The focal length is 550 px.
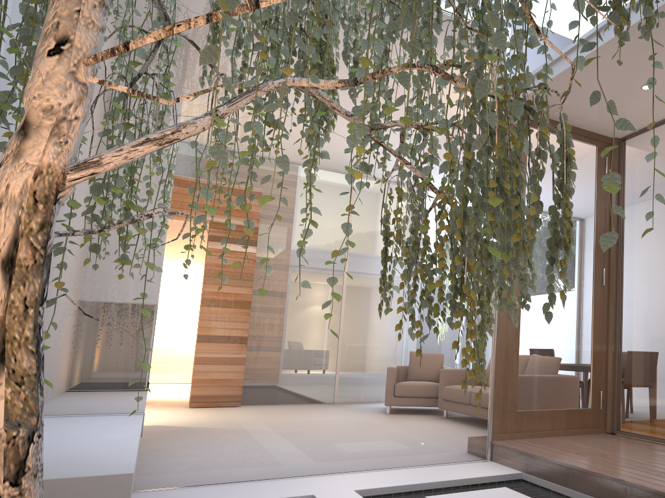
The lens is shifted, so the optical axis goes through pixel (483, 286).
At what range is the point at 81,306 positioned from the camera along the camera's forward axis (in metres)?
2.69

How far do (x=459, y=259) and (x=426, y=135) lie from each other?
0.70 meters

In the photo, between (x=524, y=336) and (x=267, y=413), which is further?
(x=524, y=336)

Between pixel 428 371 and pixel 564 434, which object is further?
pixel 564 434

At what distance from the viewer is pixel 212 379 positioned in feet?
9.72

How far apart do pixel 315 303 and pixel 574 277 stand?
6.67 ft

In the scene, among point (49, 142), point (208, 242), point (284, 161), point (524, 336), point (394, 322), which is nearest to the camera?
point (284, 161)

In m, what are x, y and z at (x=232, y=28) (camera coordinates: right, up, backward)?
(-0.63, 0.63, -1.33)

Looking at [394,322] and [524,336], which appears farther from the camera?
[524,336]

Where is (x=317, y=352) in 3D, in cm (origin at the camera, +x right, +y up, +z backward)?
(-100, -40, -326)

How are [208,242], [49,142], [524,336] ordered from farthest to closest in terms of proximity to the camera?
1. [524,336]
2. [208,242]
3. [49,142]

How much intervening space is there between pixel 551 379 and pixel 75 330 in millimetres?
2949

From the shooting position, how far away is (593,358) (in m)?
4.36

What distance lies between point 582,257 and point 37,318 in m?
3.89

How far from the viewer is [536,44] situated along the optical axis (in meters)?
1.29

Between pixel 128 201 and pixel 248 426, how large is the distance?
1.79 metres

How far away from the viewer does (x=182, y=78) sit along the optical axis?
300 centimetres

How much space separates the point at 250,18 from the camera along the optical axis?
4.13 feet

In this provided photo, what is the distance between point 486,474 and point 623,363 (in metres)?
1.57

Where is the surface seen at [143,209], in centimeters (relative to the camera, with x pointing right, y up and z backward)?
(-87, 19, -138)

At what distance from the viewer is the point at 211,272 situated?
3.00 metres

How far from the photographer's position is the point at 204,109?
3046 millimetres

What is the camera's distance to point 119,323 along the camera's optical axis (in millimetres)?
2767
